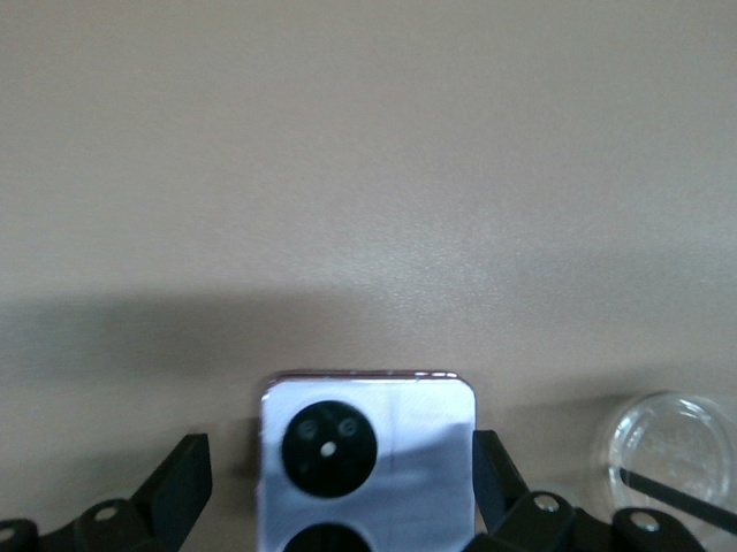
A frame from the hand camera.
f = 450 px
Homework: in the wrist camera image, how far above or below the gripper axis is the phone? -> 0.3 cm down
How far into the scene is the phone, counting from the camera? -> about 16.3 cm
